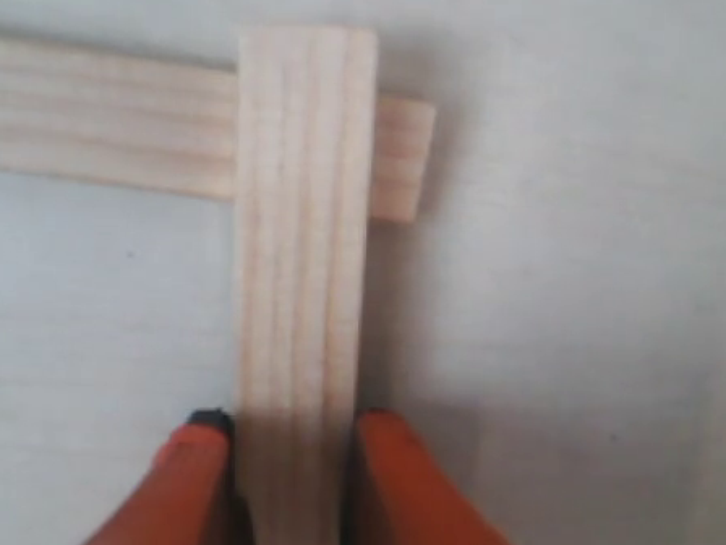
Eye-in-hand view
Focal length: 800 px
Operator: Can you tell how far the surface at (542, 411) is from the camera? Measure in meters. Answer in JSON.
Robot: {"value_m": 0.129}
Operator: Verify: the surface at (420, 534) has smaller depth from the camera than the surface at (462, 461). Answer in JSON.
Robot: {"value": true}
Operator: i need the depth for the surface at (535, 90)
Measure in meters. Answer in JSON.
Robot: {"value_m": 0.117}
Operator: From the camera, how far is the surface at (683, 360)? Measure in meters. Answer in JSON.
Robot: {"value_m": 0.129}
Operator: Roughly how far is the surface at (542, 411) from the surface at (462, 461) in the actual scene? Measure in meters. Answer in JSON.
Robot: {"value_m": 0.015}
Operator: Depth of the surface at (598, 265) from the viewer? Measure in meters. Answer in JSON.
Robot: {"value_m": 0.124}
